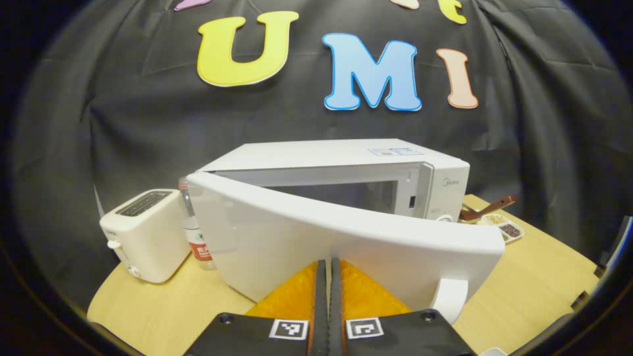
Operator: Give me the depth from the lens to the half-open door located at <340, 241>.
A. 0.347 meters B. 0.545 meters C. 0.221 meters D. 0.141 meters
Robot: D
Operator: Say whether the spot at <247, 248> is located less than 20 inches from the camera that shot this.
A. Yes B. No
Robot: A
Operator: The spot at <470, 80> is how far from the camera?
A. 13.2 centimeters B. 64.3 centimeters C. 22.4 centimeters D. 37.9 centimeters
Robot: B
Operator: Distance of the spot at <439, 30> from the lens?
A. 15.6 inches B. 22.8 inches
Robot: B
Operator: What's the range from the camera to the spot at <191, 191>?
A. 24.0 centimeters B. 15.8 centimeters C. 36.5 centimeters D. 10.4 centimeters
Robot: A
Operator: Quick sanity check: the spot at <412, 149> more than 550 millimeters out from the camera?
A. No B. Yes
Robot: A
